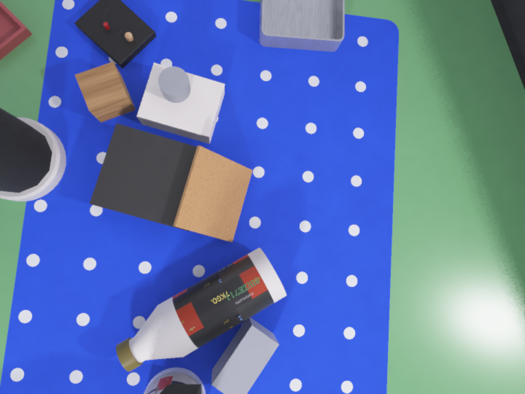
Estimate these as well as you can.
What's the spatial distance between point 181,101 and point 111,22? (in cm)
~13.1cm
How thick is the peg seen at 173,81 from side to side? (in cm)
~3.2cm
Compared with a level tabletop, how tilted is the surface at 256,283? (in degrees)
~3 deg
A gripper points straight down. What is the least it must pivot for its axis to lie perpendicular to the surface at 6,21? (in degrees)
~0 deg
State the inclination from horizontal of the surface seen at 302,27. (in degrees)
~0 deg
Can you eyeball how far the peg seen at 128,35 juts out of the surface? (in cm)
~0.7cm
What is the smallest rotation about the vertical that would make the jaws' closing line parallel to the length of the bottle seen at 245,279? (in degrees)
~29 deg
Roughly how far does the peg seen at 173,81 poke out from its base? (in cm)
~2.2cm
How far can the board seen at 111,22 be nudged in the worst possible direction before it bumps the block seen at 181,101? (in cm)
~3.4cm
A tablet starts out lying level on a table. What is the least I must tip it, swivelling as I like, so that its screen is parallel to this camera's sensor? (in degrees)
~9 deg
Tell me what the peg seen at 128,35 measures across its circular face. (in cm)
~0.8cm
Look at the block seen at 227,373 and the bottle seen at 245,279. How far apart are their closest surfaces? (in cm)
~0.4cm
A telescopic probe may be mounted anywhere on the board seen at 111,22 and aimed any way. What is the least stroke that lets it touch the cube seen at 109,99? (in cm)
~1.0cm
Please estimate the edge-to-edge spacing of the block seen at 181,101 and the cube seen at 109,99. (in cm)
~1.2cm
